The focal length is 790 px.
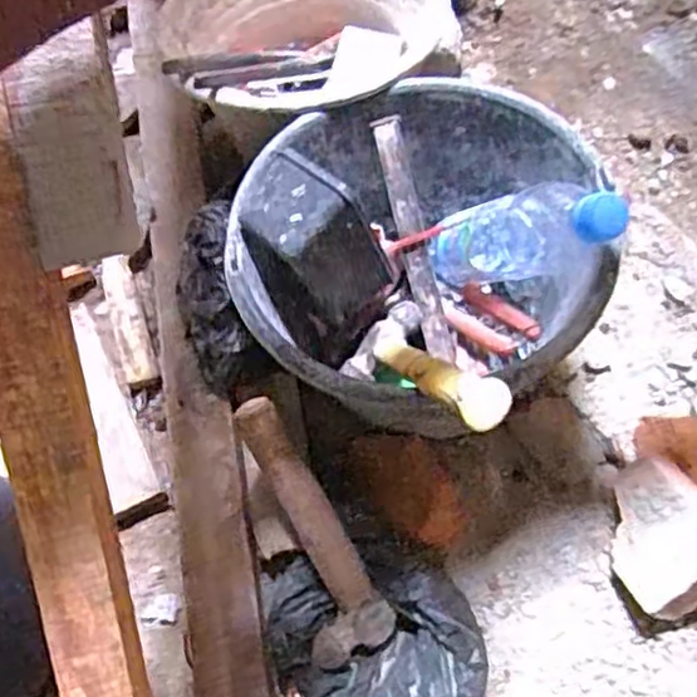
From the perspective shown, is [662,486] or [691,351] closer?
[662,486]

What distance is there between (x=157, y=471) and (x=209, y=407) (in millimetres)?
78

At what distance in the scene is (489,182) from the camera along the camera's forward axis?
676mm

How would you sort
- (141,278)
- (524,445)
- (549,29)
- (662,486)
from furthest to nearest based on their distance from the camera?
(549,29)
(141,278)
(524,445)
(662,486)

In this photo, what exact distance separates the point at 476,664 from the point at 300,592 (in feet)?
0.48

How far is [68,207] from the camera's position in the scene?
1.065 feet

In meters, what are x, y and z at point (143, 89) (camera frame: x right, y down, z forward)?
(-0.211, -0.267, 0.824)

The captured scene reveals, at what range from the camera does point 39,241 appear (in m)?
0.33

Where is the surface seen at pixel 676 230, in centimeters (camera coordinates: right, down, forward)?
(32.5, -11.7, 78.7)

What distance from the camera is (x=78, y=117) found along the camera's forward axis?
31.7 centimetres

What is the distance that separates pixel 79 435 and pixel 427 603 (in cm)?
35.4

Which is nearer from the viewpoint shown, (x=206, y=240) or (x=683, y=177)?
(x=206, y=240)

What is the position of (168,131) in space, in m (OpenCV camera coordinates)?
(-0.179, -0.216, 0.793)

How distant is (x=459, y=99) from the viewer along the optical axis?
630 mm

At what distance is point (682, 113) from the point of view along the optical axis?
2.765ft

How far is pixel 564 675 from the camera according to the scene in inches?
24.87

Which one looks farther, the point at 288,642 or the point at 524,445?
the point at 524,445

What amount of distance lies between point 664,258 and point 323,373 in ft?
1.37

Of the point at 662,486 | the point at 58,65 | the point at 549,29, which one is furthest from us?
the point at 549,29

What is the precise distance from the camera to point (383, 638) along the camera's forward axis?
61.9 cm

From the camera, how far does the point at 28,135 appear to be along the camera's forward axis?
315 mm

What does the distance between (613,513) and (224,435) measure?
0.34 m

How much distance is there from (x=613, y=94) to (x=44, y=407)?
0.73m
